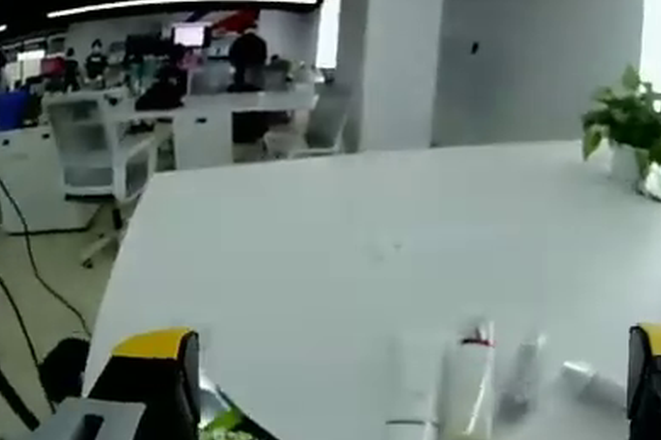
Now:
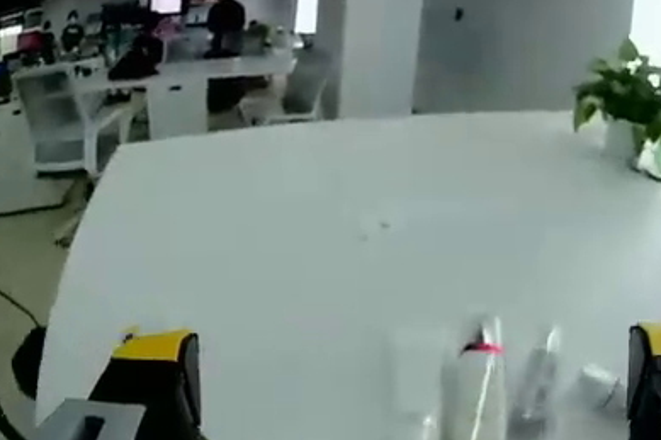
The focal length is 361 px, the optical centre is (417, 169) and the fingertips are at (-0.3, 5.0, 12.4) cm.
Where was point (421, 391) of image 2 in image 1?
[423, 376]
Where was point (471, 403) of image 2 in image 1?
[466, 385]
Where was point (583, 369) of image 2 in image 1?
[567, 363]
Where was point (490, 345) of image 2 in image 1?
[484, 341]
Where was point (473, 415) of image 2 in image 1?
[467, 395]
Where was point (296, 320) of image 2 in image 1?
[317, 321]
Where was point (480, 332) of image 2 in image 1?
[476, 330]
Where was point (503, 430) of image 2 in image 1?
[492, 408]
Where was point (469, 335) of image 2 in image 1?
[467, 332]
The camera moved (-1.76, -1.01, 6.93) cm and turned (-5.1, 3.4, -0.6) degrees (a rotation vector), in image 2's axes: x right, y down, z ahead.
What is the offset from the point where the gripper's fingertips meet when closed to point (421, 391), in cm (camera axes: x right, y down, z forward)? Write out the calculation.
Match in image 1: (423, 376)
Lens distortion: noticeable, but triangulation still works here
Corrected for the turn = (423, 376) rotated by (5.1, -3.4, 0.6) degrees = (400, 335)
Shift in y = 335 - 391 = -56 px
Pixels from centre = 335 - 169 = 166 px
Depth = (focal length * move down - pixels from centre * move ahead) / shift = (361 * (-1.01) - 166 * 6.93) / (-56) = (-364.61 - 1150.38) / (-56) = -1514.99 / (-56) = 27.1 cm
Right of the camera ≈ 0.3 cm
Down from the camera ≈ 19.3 cm
Offset = (right, down, depth) - fingertips = (0.3, 19.3, 27.1) - (-0.3, 5.0, 12.4) = (0.6, 14.3, 14.7) cm
Between the fingers? no
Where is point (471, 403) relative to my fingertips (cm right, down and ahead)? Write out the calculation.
Match in image 1: (466, 385)
Lens distortion: too large to triangulate
Depth by eye ≈ 22.2 cm
Right of the camera ≈ 4.0 cm
Down from the camera ≈ 17.1 cm
Offset = (right, down, depth) - fingertips = (4.0, 17.1, 22.2) - (-0.3, 5.0, 12.4) = (4.3, 12.1, 9.8) cm
Between the fingers? no
